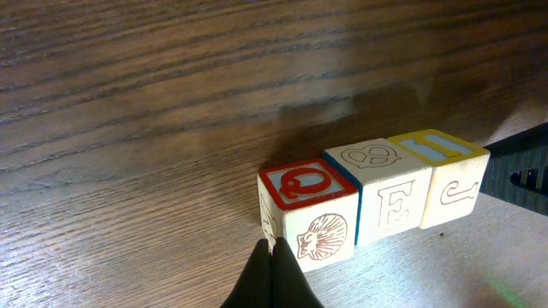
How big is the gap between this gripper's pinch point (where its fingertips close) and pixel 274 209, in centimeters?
1.5

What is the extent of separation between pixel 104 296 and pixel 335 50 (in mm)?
138

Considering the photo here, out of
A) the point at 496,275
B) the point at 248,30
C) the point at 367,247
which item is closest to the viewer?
the point at 248,30

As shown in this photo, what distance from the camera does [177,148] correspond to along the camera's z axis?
0.332 ft

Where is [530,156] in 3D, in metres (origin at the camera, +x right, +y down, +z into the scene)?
(0.104, 0.001, 0.112)

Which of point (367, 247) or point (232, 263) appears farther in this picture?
point (367, 247)

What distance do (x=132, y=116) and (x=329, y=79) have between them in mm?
73

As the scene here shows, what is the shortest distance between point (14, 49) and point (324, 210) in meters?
0.102

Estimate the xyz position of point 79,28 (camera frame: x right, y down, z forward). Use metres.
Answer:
(-0.056, -0.036, 0.079)

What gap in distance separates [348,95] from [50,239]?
12.5 centimetres

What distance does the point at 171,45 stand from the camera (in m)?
0.087

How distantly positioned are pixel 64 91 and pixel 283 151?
0.252 feet

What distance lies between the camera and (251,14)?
0.299 feet

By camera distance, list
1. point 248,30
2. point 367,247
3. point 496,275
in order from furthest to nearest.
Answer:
point 496,275, point 367,247, point 248,30

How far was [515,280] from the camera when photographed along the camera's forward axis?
0.783 ft

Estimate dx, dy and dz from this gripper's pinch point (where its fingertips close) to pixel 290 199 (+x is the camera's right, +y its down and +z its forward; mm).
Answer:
(6, -18, 0)

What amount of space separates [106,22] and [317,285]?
0.156 metres

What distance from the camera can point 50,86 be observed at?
82mm

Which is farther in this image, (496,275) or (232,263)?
(496,275)

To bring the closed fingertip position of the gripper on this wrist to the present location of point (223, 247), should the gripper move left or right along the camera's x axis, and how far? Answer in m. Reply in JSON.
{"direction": "left", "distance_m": 0.022}

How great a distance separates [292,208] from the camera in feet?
0.301

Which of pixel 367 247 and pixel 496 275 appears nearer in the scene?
pixel 367 247

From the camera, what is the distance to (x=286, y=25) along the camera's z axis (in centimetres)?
9.6

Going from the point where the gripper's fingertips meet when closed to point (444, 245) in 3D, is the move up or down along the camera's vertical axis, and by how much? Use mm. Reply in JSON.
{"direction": "down", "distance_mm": 26}

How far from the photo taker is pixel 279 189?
102mm

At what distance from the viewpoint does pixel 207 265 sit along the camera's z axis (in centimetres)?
12.7

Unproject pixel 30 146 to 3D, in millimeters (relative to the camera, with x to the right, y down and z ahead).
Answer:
(-77, -3, 87)
